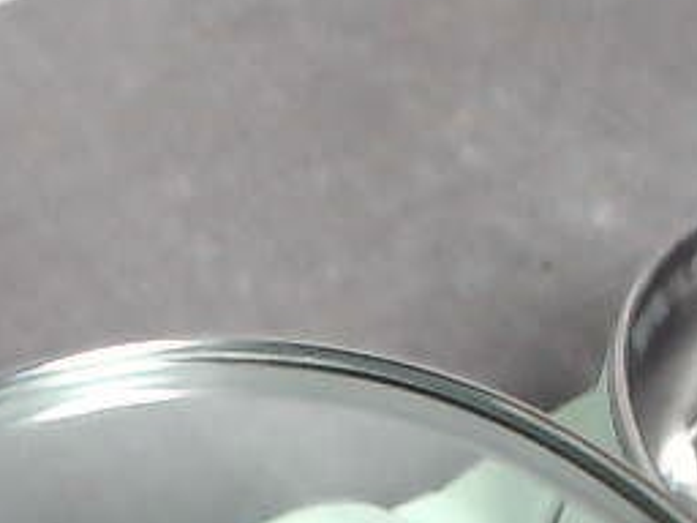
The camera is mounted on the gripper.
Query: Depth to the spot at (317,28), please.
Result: It's about 61.4 cm away.
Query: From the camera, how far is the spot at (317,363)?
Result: The spot at (317,363) sits about 18.7 cm away.
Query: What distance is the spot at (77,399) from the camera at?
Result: Maybe 18.4 cm.
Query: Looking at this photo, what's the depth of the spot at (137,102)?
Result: Maybe 56.9 cm.
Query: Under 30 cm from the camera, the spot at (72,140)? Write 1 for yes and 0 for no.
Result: 0
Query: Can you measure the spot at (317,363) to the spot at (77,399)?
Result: approx 3.7 cm
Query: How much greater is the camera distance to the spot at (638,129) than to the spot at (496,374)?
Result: About 10.6 cm further away.
